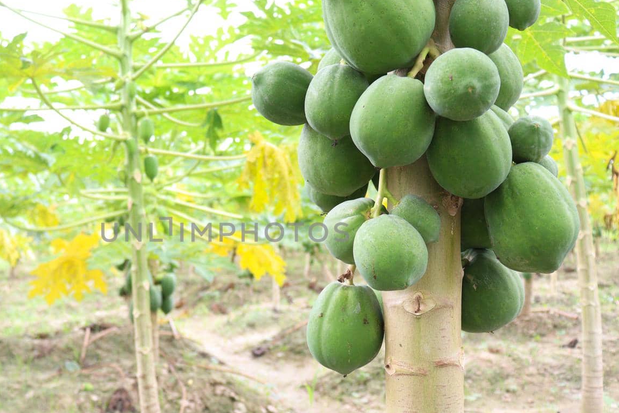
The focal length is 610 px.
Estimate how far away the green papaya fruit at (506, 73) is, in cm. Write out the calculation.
Edge pixels: (504, 43), (510, 107)
Actual size ≈ 9.9 cm
Size in pixels = √((510 - 504)² + (107 - 43)²) = 64 px
Distance from the camera = focal length × actual size / size in pixels = 610 × 9.9 / 64 = 94.4 cm
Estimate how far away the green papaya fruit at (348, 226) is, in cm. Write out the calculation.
Edge pixels: (365, 197), (343, 262)
Actual size ≈ 10.5 cm
Size in pixels = √((365 - 343)² + (262 - 197)²) = 69 px
Distance from the camera = focal length × actual size / size in pixels = 610 × 10.5 / 69 = 92.8 cm
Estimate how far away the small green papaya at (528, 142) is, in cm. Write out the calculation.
Edge pixels: (529, 116), (529, 162)
Actual size ≈ 6.9 cm
Size in pixels = 162 - 116 = 46 px
Distance from the camera = focal length × actual size / size in pixels = 610 × 6.9 / 46 = 91.5 cm
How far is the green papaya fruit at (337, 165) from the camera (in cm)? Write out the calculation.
Edge pixels: (297, 148), (375, 172)
Actual size ≈ 13.0 cm
Size in pixels = √((375 - 297)² + (172 - 148)²) = 82 px
Distance from the camera = focal length × actual size / size in pixels = 610 × 13.0 / 82 = 96.7 cm
